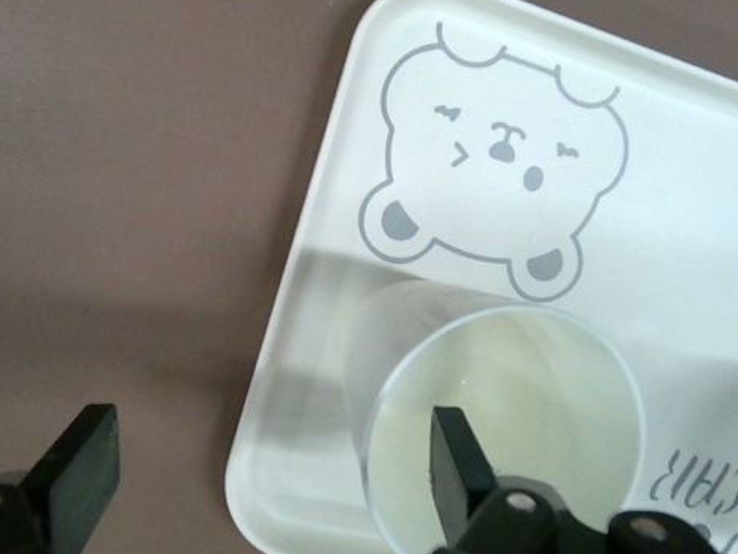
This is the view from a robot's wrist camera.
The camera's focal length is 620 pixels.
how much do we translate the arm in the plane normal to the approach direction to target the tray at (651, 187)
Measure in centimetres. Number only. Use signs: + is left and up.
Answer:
-14.6, +6.6
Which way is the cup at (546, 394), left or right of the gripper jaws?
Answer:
right
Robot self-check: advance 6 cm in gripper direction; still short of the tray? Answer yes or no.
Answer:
yes
